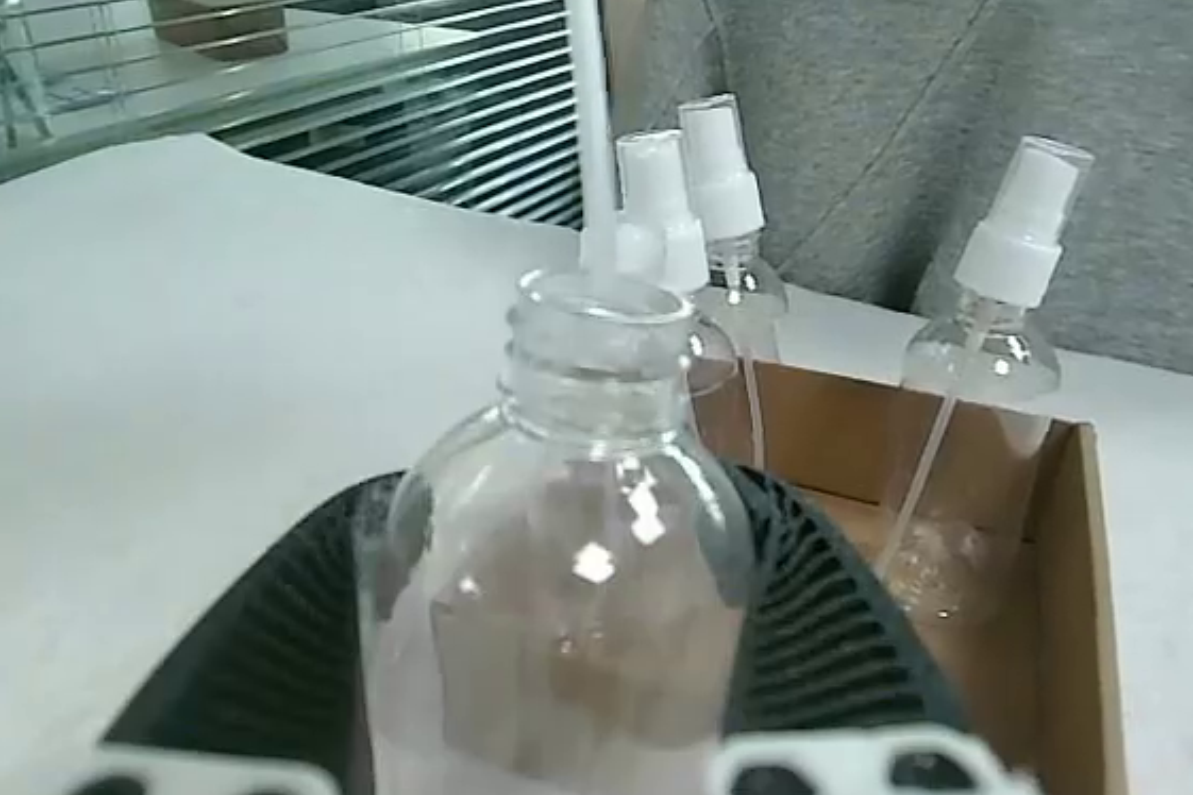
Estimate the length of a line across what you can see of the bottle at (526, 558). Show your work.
Physical size ≈ 4.3 cm
Edge pixels: (385, 546), (749, 579)
Apparent size = √((749 - 385)² + (579 - 546)²) = 365 px
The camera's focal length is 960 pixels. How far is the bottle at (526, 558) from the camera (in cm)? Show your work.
Distance = focal length · physical size / apparent size = 960 · 4.3 / 365 = 11.3 cm
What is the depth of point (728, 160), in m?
0.339
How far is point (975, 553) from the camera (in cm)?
34.4
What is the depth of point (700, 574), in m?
0.112
